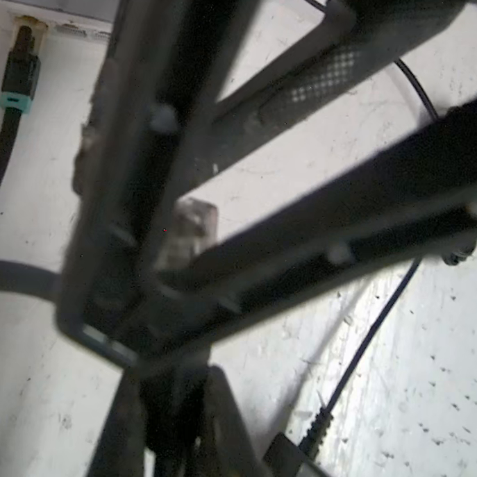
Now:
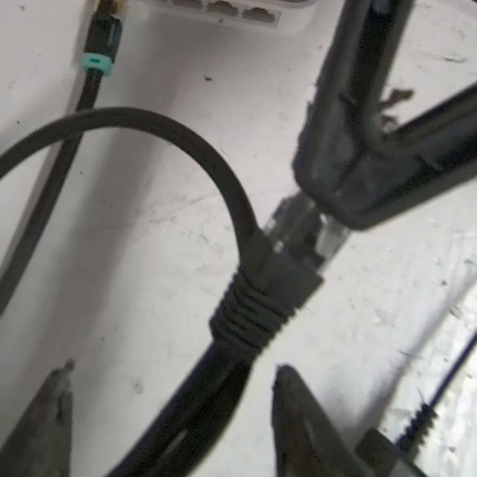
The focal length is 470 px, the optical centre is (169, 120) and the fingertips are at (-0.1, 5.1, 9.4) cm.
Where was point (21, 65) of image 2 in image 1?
out of view
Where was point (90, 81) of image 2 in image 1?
[8, 121]
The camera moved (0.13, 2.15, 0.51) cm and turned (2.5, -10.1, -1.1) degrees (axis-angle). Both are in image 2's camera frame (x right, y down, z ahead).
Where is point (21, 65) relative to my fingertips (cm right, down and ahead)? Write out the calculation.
Match in image 1: out of view, so can't triangulate
Depth ≈ 19.7 cm
Right of the camera ≈ -6.2 cm
Down from the camera ≈ -2.1 cm
Offset = (right, down, depth) − fingertips = (-6.2, -2.1, 19.7) − (-0.1, 5.1, 9.4) = (-6.1, -7.2, 10.3) cm
If I closed now, would that point be between the fingertips? no
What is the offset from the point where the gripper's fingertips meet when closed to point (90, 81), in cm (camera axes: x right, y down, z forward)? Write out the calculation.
Match in image 1: (8, 121)
Lens distortion: small
With the camera's turn undone = (8, 121) rotated by (-2.5, 10.1, 1.1) degrees = (96, 139)
Disparity in y = 139 − 81 = 58 px
Pixels from centre = 139 − 120 = 19 px
Depth = (focal length × move down − pixels from centre × move ahead) ÷ disparity = (470 × 2.15 − 19 × 0.51) ÷ 58 = (1010.5 − 9.69) ÷ 58 = 1000.81 ÷ 58 = 17.3 cm
Right of the camera = (x − centre x) × depth ÷ focal length = (90 − 169) × 17.3 ÷ 470 = -2.9 cm
Down from the camera = (y − centre y) × depth ÷ focal length = (81 − 120) × 17.3 ÷ 470 = -1.4 cm
Offset = (right, down, depth) − fingertips = (-2.9, -1.4, 17.3) − (-0.1, 5.1, 9.4) = (-2.8, -6.5, 7.9) cm
If I closed now, would that point be between the fingertips? no
